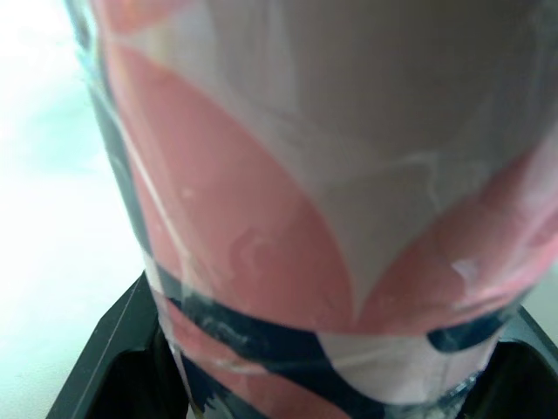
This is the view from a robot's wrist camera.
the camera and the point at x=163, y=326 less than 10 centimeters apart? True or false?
True
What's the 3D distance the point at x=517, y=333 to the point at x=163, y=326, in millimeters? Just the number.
65
